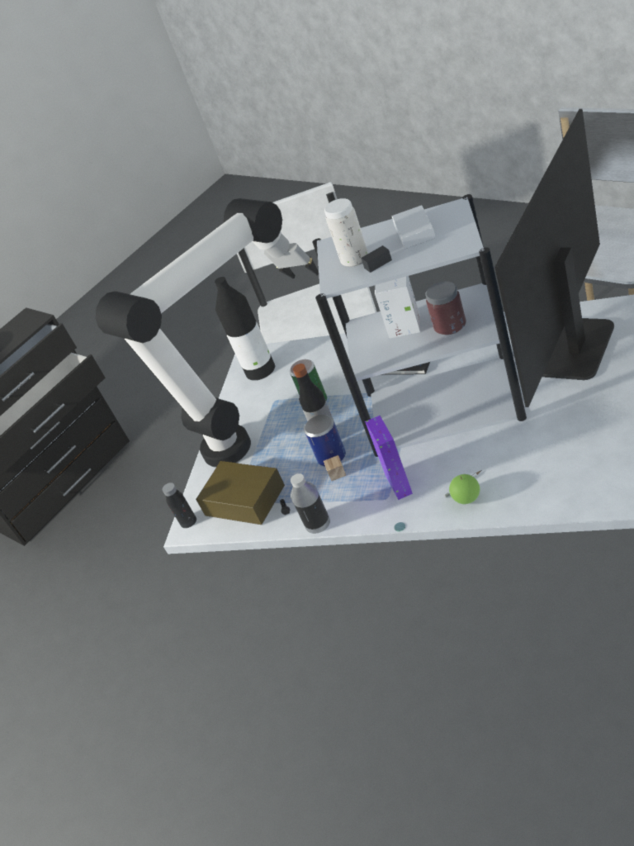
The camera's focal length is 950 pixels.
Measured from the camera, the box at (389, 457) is 2.04 metres away.
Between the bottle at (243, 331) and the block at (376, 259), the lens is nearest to the block.
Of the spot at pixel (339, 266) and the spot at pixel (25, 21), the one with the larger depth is the spot at pixel (25, 21).
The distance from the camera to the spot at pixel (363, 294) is 3.55 metres.
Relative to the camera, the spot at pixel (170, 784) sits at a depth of 2.81 metres.
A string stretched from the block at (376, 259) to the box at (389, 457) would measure 0.42 metres.
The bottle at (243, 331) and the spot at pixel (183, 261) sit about 0.38 metres from each other.
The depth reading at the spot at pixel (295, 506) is 2.08 metres.
